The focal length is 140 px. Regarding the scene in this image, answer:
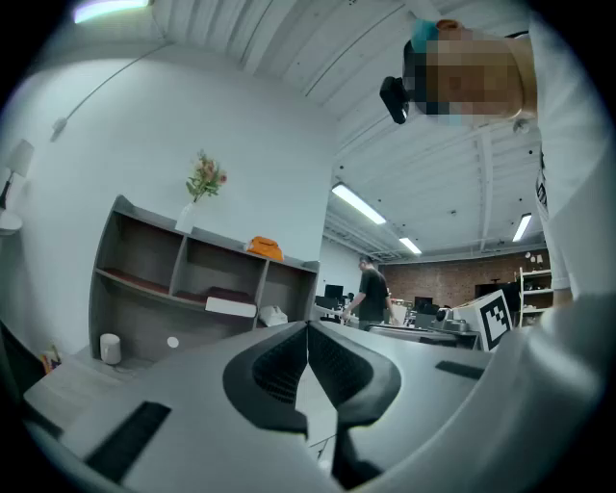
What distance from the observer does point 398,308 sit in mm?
1801

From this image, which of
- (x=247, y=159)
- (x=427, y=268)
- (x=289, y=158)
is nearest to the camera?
(x=247, y=159)

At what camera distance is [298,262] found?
2.621 ft

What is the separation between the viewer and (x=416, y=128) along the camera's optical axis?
1.143 metres

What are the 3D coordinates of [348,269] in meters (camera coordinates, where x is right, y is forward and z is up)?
(1.178, 4.152, -0.642)

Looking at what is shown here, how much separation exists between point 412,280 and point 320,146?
4.380 metres

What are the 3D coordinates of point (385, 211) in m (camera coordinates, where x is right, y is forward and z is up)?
(1.559, 2.709, 0.734)

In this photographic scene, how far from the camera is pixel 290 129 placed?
0.903 m

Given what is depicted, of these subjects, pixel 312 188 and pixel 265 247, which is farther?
pixel 312 188

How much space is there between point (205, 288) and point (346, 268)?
12.912 feet

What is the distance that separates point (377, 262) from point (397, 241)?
1139 millimetres

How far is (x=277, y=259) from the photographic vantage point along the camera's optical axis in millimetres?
599

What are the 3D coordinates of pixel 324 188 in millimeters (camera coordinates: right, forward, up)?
(116, 1008, 431)

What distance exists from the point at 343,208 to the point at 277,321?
2.720m

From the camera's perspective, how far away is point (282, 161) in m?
0.831

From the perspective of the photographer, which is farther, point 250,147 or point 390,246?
point 390,246

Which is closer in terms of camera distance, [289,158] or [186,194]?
[186,194]

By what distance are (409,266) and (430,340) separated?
16.063 feet

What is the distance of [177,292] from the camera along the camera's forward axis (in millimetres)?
425

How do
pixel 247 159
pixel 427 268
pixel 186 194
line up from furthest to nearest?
pixel 427 268
pixel 247 159
pixel 186 194

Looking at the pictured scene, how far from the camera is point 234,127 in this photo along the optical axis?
67.5 cm

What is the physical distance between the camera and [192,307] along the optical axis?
0.482m

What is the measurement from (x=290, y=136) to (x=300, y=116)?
324 mm
